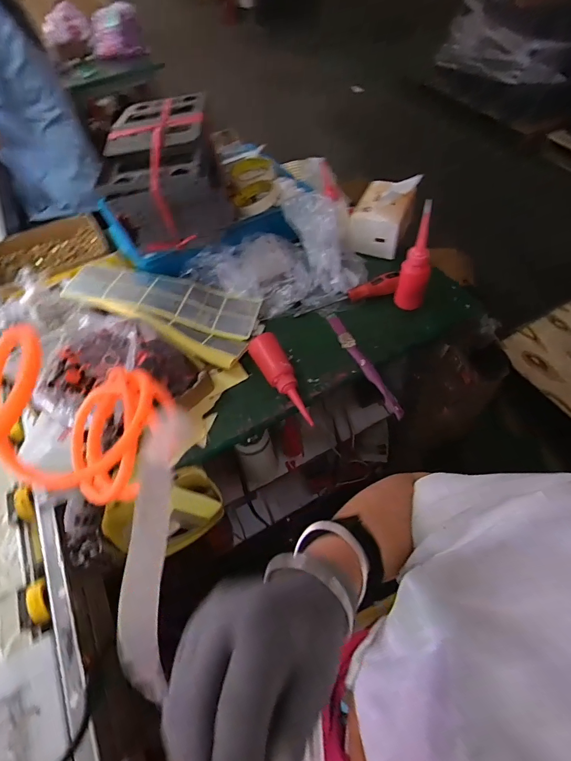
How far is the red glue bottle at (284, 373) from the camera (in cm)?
60.4
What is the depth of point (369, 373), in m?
0.623
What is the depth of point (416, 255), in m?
0.609
